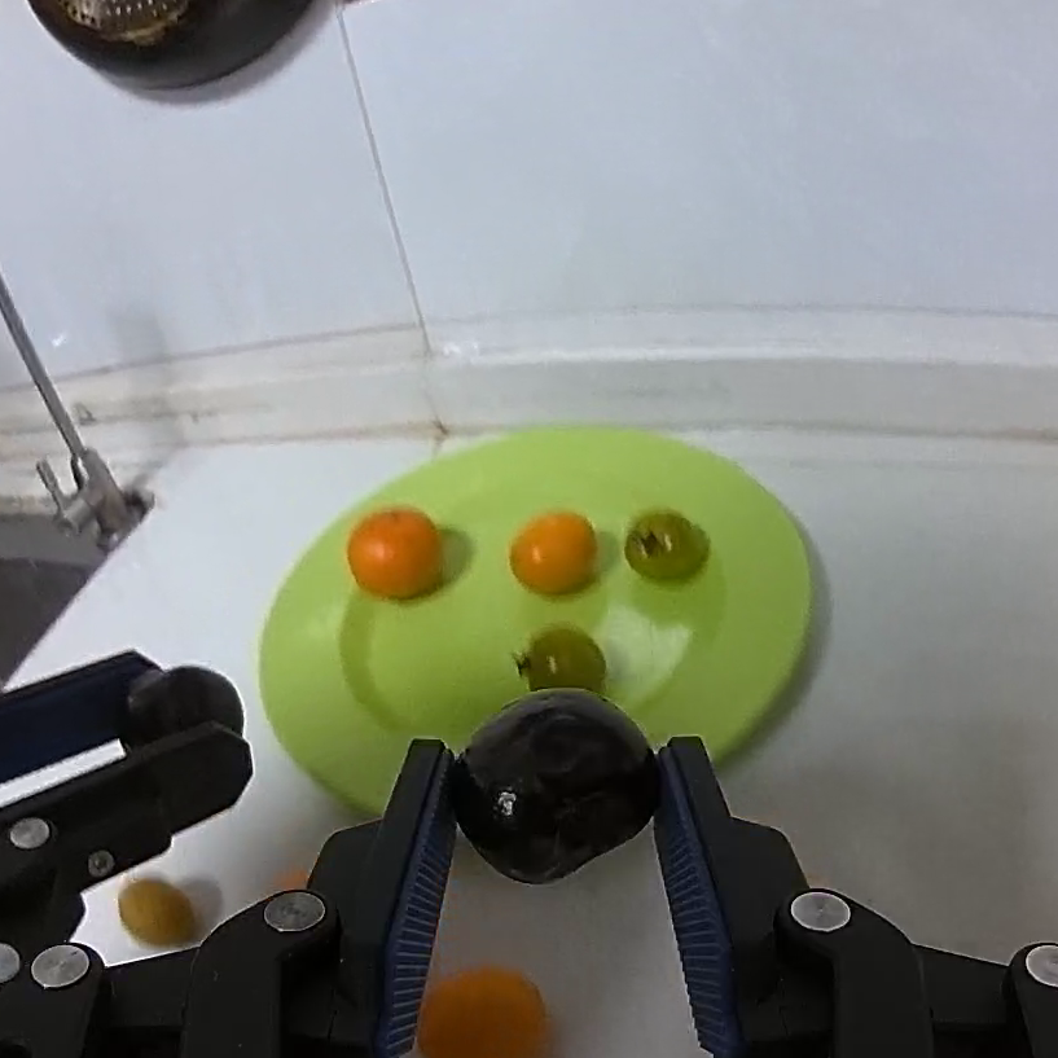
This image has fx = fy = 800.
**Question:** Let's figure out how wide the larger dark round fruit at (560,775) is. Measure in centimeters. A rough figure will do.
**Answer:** 3 centimeters

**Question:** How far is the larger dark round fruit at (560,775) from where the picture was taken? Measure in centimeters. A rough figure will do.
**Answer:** 11 centimeters

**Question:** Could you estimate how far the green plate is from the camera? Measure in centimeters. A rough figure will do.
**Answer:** 30 centimeters

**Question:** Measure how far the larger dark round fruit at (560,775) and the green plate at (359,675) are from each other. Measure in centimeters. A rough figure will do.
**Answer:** 21 centimeters

